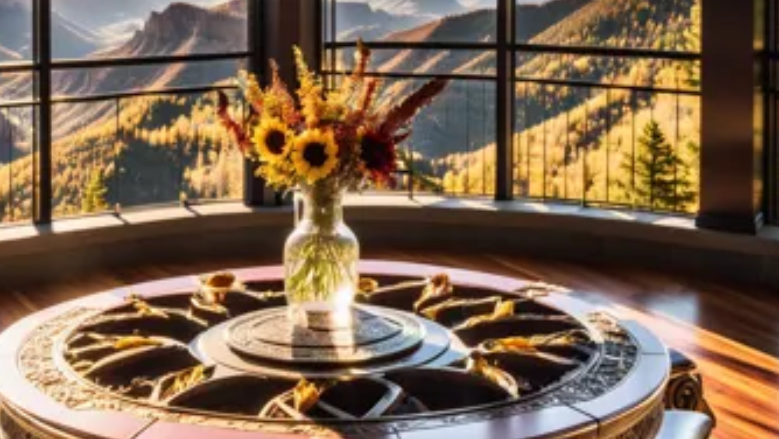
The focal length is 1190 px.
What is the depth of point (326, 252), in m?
2.34
